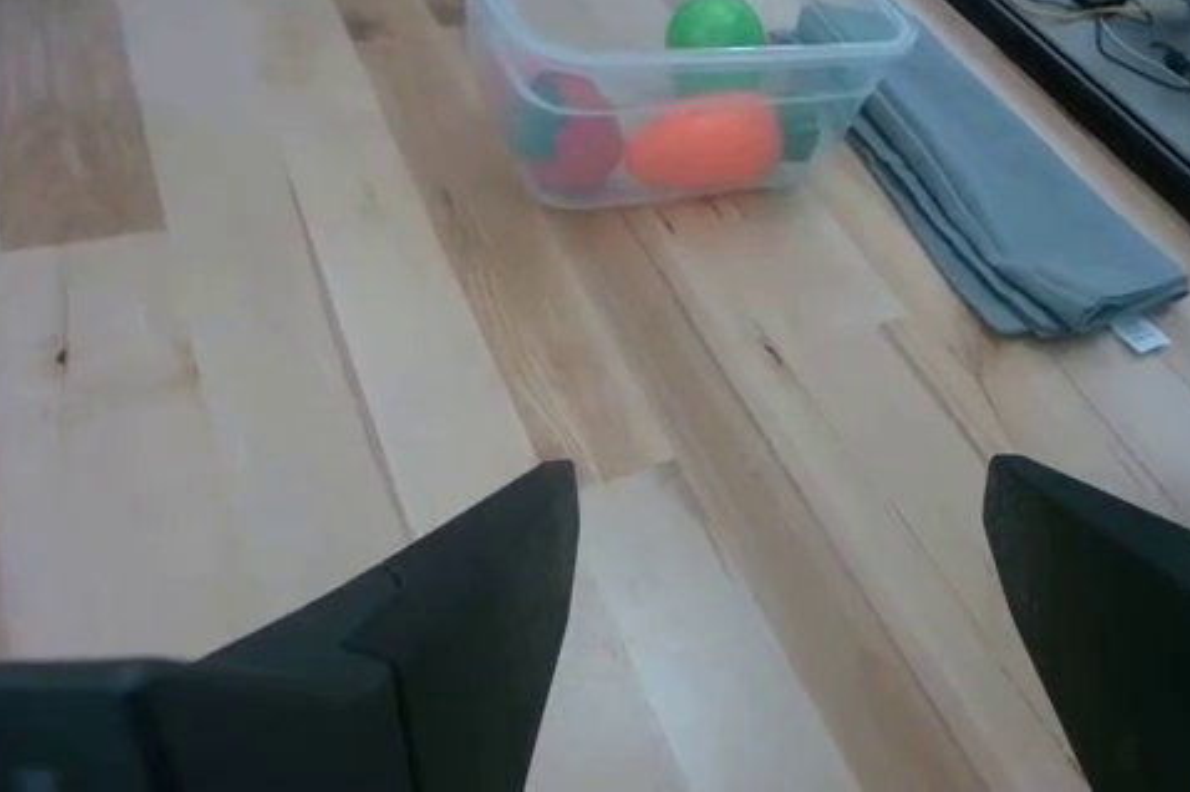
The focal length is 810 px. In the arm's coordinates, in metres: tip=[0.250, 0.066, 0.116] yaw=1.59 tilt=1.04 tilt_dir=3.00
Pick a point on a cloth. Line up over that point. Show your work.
Cloth: at (1044, 257)
Spot straight below the gripper: (606, 729)
Error right in the picture ≈ 0.189 m
Error up in the picture ≈ 0.216 m
Picture right, in the arm's axes = (cos(yaw), sin(yaw)) = (cos(1.59), sin(1.59)) = (-0.019, 1.000)
Picture up, in the arm's axes = (-sin(yaw), cos(yaw)) = (-1.000, -0.019)
Move = error right × picture right + error up × picture up = 0.189 × (-0.019, 1.000) + 0.216 × (-1.000, -0.019) = (-0.220, 0.185) m
New position = tip + move = (0.250, 0.066) + (-0.220, 0.185) = (0.030, 0.251) m
Length of the move = √((-0.220)² + 0.185²) = 0.287 m
Lined up before the move (within 0.02 m)? 0.287 ≥ 0.02, so no
